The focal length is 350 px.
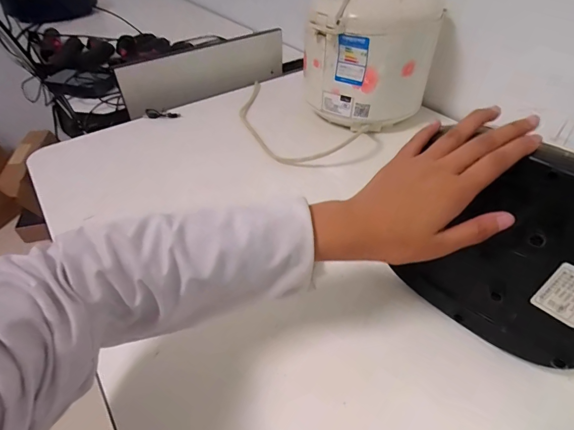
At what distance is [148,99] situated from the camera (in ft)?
2.408

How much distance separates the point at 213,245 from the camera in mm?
249

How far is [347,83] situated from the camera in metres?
0.596

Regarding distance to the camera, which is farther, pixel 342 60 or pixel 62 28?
pixel 62 28

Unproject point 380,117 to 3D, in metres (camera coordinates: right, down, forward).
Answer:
(0.165, -0.172, 0.623)

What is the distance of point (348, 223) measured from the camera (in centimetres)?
26.2

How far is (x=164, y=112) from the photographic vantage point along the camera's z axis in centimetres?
70.5

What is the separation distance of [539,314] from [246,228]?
0.259 metres

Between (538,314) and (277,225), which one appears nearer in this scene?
(277,225)

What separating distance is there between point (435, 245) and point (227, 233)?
15.4cm

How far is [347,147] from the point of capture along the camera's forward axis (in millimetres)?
603

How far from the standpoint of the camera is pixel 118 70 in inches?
26.49

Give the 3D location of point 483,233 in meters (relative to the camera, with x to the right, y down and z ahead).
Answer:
(0.145, 0.014, 0.261)

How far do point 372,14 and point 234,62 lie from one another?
371 mm

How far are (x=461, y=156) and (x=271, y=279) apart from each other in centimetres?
17.1

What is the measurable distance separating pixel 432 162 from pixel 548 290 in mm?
145

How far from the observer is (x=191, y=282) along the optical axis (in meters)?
0.251

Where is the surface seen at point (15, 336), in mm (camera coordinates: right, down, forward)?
(-143, 64, 186)

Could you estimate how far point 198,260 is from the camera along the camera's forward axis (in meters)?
0.246

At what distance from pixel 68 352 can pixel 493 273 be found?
336 millimetres

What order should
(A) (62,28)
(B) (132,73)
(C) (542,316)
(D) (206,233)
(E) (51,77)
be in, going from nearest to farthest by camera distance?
(D) (206,233)
(C) (542,316)
(B) (132,73)
(E) (51,77)
(A) (62,28)

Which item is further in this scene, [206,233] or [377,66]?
[377,66]

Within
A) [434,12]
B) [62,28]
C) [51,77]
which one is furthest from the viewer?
[62,28]
